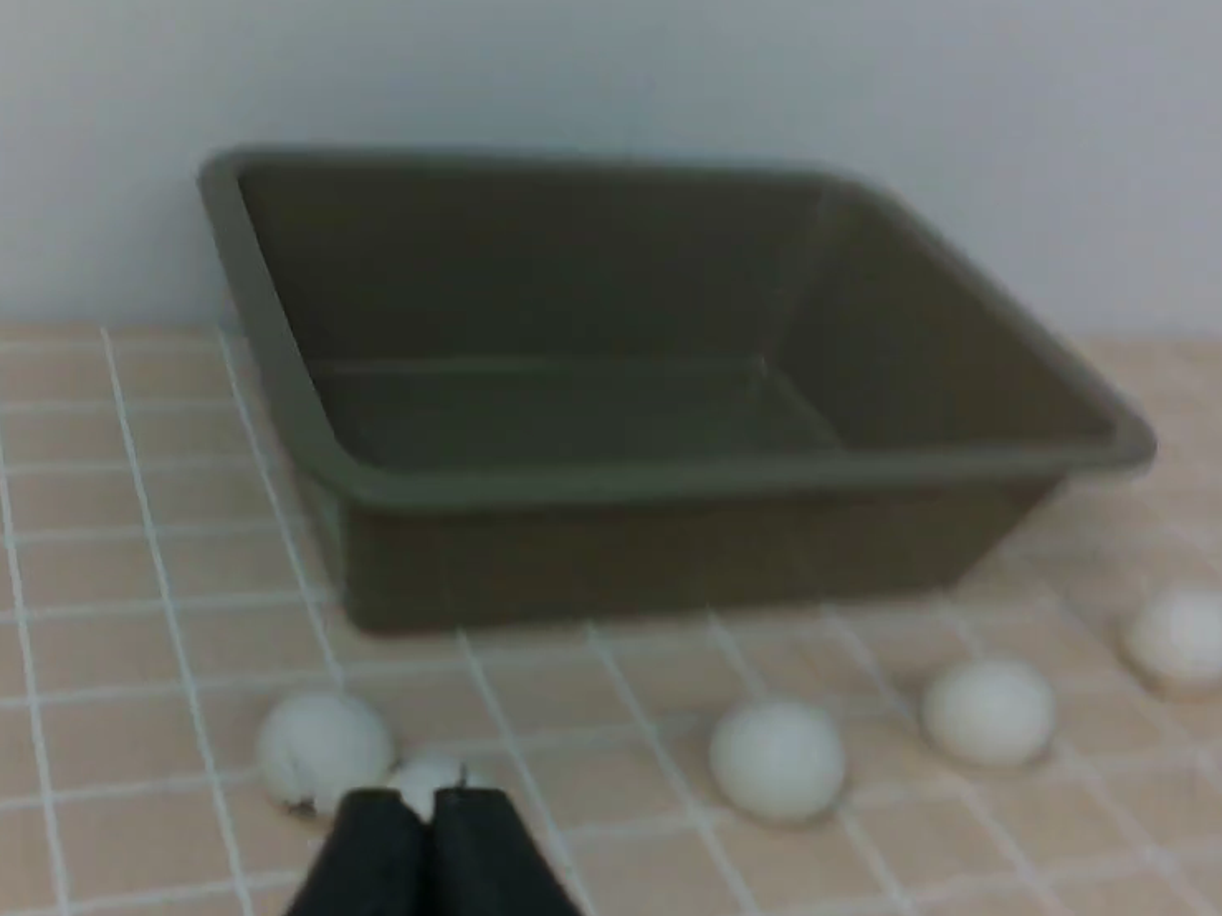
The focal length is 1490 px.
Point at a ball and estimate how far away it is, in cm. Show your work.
Pixel: (779, 768)
Edge pixels: (713, 774), (844, 752)
Span in the image = √((844 − 713)² + (774 − 752)²) = 133 px
Actual span ≈ 3.8 cm
Distance from the camera = focal length × actual span / span in the image = 1490 × 3.8 / 133 = 42.6 cm
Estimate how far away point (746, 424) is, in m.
0.644
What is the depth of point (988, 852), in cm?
46.6
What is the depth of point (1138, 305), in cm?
77.4
